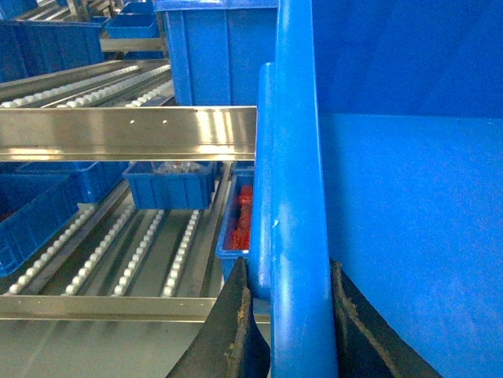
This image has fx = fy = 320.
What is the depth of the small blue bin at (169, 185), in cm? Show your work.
True size ≈ 32.1 cm
Edge pixels: (129, 185), (213, 186)
Apparent size = √((213 - 129)² + (186 - 185)²) = 84 px
Depth = focal length × true size / apparent size = 320 × 32.1 / 84 = 122.3 cm
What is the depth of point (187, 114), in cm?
50.3
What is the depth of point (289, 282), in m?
0.08
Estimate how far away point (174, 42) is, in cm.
52.4
